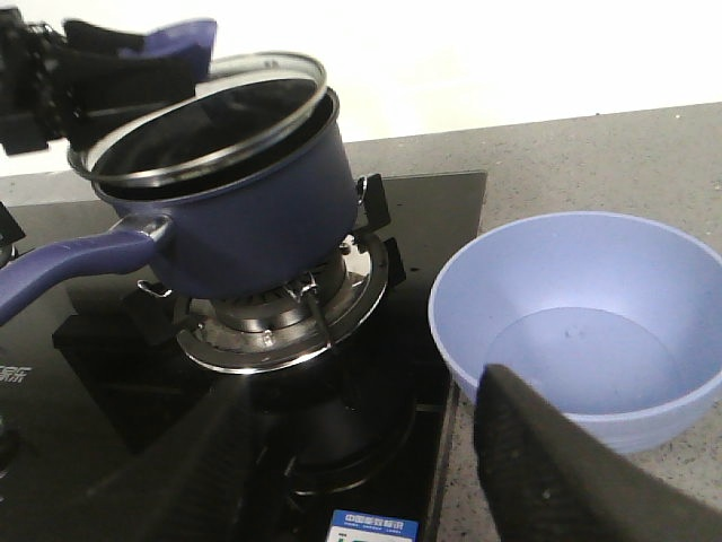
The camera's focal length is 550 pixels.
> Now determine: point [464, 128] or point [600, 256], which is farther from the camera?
point [464, 128]
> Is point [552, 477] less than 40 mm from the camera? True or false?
false
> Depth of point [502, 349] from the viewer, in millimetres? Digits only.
336
